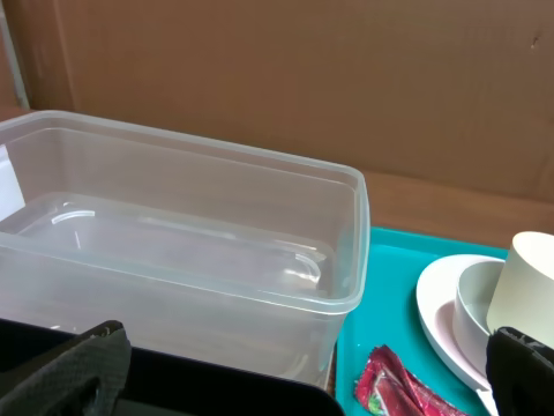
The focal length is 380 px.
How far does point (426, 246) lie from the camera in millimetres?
415

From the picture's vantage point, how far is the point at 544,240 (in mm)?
275

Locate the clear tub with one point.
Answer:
(172,244)

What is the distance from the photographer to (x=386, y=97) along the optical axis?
553 millimetres

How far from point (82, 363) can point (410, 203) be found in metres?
0.483

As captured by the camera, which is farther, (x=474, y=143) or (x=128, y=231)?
(x=474, y=143)

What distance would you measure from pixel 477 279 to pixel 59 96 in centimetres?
70.4

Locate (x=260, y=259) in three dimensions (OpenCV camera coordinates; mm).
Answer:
(-16, 51, 373)

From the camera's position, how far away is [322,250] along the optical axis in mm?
388

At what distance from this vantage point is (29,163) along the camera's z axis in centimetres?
35.8

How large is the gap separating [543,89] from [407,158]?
0.691 ft

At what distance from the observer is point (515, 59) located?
0.488 m

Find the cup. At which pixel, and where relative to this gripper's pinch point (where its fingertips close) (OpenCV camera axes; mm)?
[552, 290], offset (186, 24, 151)

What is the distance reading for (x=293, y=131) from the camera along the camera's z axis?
24.08 inches

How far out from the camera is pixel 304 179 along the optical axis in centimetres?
34.8

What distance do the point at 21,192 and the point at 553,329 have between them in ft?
1.507

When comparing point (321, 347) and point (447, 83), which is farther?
point (447, 83)

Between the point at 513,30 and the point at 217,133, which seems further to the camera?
the point at 217,133

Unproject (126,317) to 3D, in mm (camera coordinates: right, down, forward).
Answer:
(-97, 71, 252)

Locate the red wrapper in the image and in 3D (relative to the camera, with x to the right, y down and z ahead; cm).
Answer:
(402, 387), at (9.0, 12.9, 26.1)
